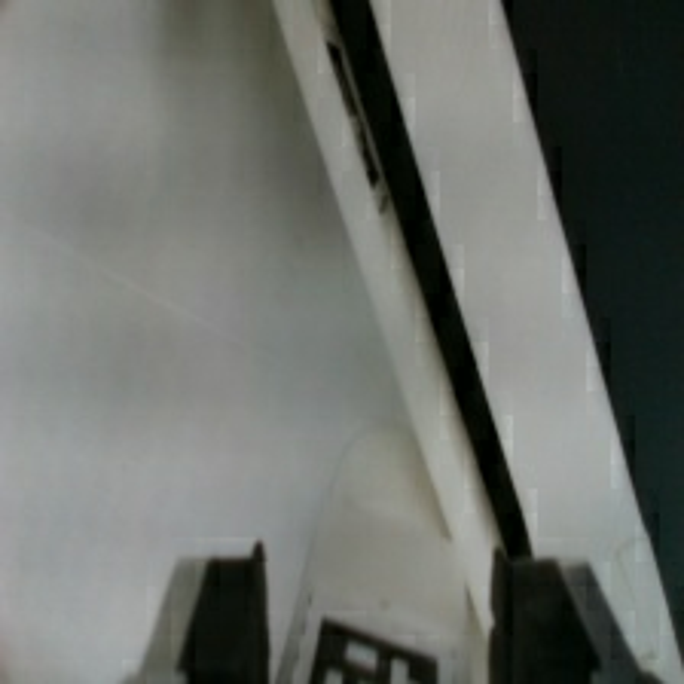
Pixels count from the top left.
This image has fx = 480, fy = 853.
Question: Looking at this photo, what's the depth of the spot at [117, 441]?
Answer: 5 inches

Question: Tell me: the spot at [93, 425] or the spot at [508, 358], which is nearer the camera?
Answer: The spot at [508, 358]

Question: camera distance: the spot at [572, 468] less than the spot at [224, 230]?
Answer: Yep

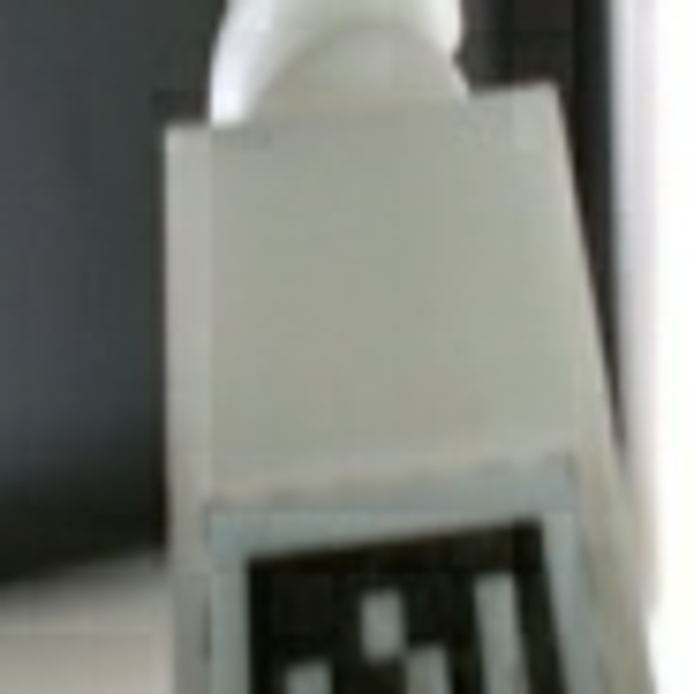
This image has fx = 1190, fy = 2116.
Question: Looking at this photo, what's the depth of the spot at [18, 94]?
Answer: 8 inches

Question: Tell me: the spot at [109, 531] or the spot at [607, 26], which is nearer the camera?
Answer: The spot at [607, 26]

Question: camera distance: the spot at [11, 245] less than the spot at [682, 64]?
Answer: Nope

